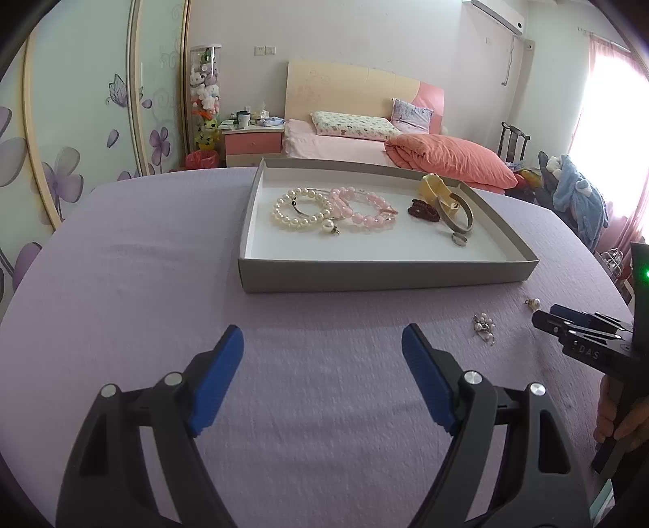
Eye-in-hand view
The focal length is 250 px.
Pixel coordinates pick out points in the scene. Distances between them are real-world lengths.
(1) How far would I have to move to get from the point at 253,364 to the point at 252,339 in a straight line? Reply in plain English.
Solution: Looks like 2 cm.
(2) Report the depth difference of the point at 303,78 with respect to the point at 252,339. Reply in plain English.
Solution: The point at 303,78 is farther by 143 cm.
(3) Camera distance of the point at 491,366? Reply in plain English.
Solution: About 16 cm.
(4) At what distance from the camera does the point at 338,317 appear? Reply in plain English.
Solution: About 18 cm from the camera.
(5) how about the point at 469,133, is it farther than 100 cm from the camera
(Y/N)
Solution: Y.
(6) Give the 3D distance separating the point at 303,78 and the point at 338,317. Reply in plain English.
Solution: Straight line: 210 cm.
